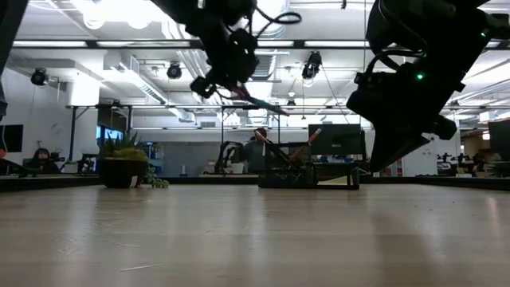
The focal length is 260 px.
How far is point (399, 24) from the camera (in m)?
0.26
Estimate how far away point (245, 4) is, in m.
0.51
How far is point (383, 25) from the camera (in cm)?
26.4
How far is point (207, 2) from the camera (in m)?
0.49
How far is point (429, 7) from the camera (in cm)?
24.9
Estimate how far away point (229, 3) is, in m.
0.49
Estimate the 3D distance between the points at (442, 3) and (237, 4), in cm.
34.9
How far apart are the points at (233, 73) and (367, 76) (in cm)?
29.0
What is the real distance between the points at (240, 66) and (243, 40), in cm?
9.6
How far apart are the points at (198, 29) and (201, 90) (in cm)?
12.6
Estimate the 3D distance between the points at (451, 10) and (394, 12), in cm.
5.7
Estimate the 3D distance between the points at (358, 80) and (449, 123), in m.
0.14
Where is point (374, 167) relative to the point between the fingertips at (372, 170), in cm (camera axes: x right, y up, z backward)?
-0.2, 0.5, 0.9
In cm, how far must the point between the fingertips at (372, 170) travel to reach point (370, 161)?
1.5
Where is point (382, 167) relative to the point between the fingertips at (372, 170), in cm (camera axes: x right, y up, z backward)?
0.8, 0.5, 1.2
